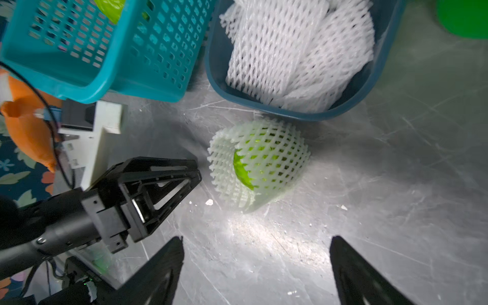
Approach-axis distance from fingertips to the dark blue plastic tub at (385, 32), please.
Approximately 84 millimetres.
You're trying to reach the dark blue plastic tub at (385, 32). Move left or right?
Right.
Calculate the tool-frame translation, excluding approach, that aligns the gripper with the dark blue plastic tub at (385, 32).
Right: 95 millimetres / up: 103 millimetres.
